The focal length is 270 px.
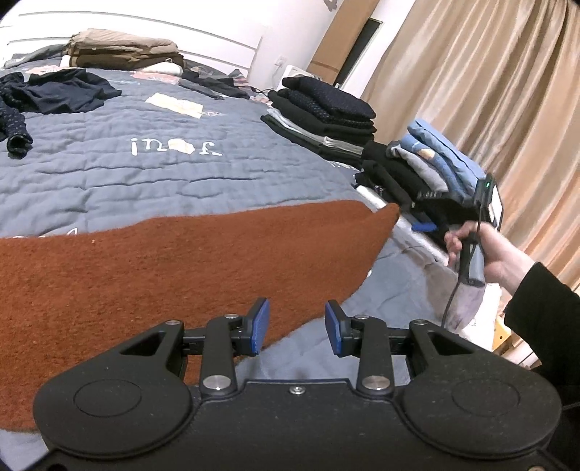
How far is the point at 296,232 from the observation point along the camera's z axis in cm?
38.1

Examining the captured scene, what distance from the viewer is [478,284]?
1.021ft

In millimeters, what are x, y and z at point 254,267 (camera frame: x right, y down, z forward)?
(-47, 30, 291)

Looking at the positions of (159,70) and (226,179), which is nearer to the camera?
(226,179)

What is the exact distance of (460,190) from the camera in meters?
0.506

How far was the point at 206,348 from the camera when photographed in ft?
0.252

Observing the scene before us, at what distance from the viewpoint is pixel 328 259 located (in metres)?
0.360

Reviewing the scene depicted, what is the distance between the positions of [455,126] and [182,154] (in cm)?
137.0

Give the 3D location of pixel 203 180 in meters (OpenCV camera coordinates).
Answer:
(-0.154, -0.095, 0.414)

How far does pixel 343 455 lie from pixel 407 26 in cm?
205.4

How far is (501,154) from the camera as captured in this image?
1.016 metres

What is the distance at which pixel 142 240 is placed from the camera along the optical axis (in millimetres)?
240

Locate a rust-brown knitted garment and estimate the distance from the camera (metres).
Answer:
[174, 268], 0.237 metres

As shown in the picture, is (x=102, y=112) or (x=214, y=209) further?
(x=102, y=112)

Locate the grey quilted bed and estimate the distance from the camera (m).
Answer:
(145, 170), 0.355 m

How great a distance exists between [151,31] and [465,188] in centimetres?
169.0

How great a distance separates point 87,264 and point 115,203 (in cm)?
11.5

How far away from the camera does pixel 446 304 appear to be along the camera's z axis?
42.2cm

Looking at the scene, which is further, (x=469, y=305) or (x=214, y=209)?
(x=469, y=305)
